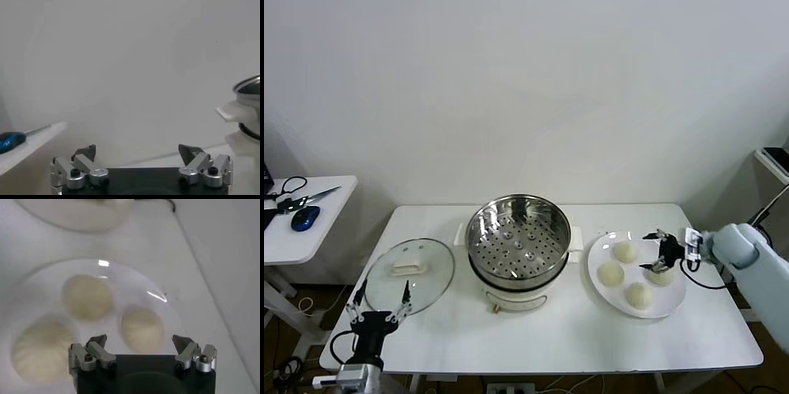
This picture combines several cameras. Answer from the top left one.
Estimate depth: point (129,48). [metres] 0.676 metres or so.
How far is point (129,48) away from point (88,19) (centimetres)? About 16.6 centimetres apart.
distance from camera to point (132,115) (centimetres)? About 70.2 centimetres from the camera.
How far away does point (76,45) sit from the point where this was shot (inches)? Depth: 27.5 inches.
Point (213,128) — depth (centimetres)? I'd say 67.3 centimetres.
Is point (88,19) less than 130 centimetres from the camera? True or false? true
